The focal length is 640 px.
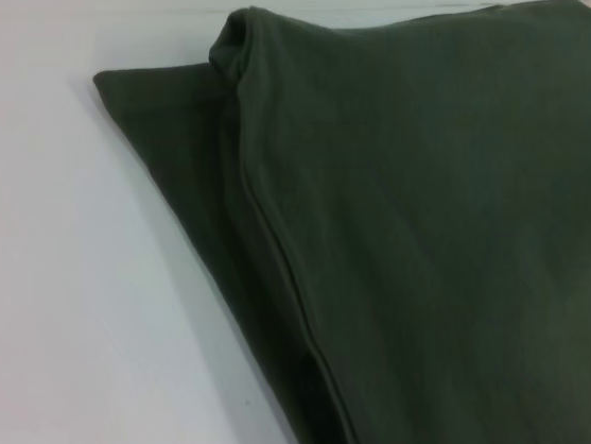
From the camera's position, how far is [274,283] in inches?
9.24

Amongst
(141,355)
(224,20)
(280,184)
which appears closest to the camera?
(141,355)

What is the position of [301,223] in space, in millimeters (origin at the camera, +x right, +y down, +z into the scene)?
(2, 1, 249)

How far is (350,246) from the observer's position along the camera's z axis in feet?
0.831

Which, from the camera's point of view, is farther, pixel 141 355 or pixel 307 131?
pixel 307 131

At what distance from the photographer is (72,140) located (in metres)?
0.246

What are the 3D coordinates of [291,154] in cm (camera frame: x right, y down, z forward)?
(-0.2, -2.8, 26.7)

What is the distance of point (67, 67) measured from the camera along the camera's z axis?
26.4 centimetres

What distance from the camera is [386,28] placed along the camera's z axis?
330mm

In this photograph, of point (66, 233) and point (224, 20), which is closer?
point (66, 233)

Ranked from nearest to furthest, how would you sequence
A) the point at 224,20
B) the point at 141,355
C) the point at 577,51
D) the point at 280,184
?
the point at 141,355, the point at 280,184, the point at 224,20, the point at 577,51

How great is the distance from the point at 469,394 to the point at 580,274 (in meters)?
0.086

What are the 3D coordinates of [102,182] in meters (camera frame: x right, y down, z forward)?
(-0.071, -0.015, 0.240)

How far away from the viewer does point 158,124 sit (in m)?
0.260

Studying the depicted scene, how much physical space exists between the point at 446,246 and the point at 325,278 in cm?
5.9

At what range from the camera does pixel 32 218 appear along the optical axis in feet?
0.733

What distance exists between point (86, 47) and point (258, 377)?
15.6 cm

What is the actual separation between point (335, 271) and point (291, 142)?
6.0 centimetres

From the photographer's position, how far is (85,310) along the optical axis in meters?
0.212

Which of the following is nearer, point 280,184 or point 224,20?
point 280,184

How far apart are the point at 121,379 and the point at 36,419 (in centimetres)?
2.6

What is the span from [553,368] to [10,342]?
19.4 centimetres

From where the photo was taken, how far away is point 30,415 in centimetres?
19.0
